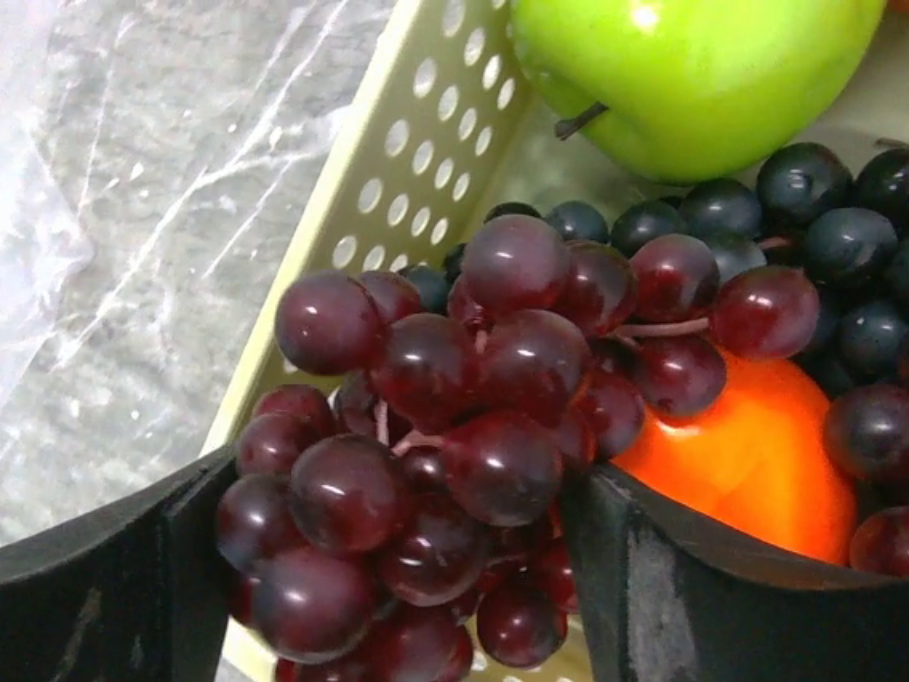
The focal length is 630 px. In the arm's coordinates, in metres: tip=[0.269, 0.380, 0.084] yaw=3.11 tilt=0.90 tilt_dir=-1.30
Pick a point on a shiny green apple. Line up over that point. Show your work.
Shiny green apple: at (692, 72)
Going straight down, the gripper lands at: (418, 450)
Error right in the picture ≈ 0.059 m
Error up in the picture ≈ 0.081 m
Picture right, in the arm's axes = (cos(yaw), sin(yaw)) = (cos(3.11), sin(3.11)) = (-1.000, 0.032)
Picture up, in the arm's axes = (-sin(yaw), cos(yaw)) = (-0.032, -1.000)
Move = error right * picture right + error up * picture up = 0.059 * (-1.000, 0.032) + 0.081 * (-0.032, -1.000) = (-0.062, -0.079) m
Target = tip + move = (0.269, 0.380) + (-0.062, -0.079) = (0.207, 0.301) m
Distance to move = sqrt((-0.062)^2 + (-0.079)^2) = 0.100 m
Lined up before the move (within 0.02 m)? 0.100 >= 0.02, so no
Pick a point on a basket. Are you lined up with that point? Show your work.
Basket: at (388, 208)
Going straight down, the gripper lands at: (418, 450)
Error right in the picture ≈ -0.013 m
Error up in the picture ≈ 0.061 m
Picture right, in the arm's axes = (cos(yaw), sin(yaw)) = (cos(3.11), sin(3.11)) = (-1.000, 0.032)
Picture up, in the arm's axes = (-sin(yaw), cos(yaw)) = (-0.032, -1.000)
Move = error right * picture right + error up * picture up = -0.013 * (-1.000, 0.032) + 0.061 * (-0.032, -1.000) = (0.011, -0.061) m
Target = tip + move = (0.269, 0.380) + (0.011, -0.061) = (0.280, 0.319) m
Distance to move = sqrt(0.011^2 + (-0.061)^2) = 0.062 m
Lined up (within 0.02 m)? 0.062 >= 0.02, so no
